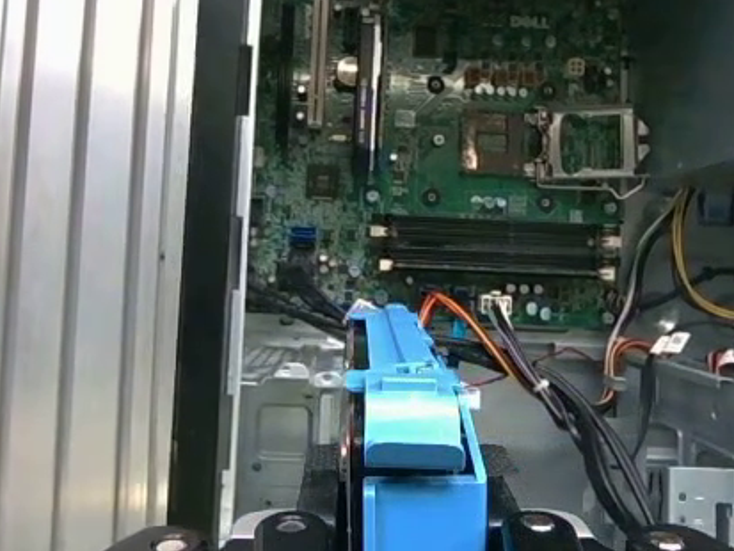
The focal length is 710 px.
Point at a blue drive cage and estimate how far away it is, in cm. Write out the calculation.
Position in the image: (425, 475)
Edge pixels: (362, 471), (483, 462)
Apparent size = sqrt((483 - 362)**2 + (471 - 462)**2) = 121 px
True size ~ 2.1 cm
Depth = focal length * true size / apparent size = 710 * 2.1 / 121 = 12.3 cm
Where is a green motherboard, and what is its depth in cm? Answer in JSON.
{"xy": [409, 82], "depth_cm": 46.6}
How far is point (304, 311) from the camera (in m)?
0.397
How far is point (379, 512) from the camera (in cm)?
11.8
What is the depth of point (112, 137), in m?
0.476
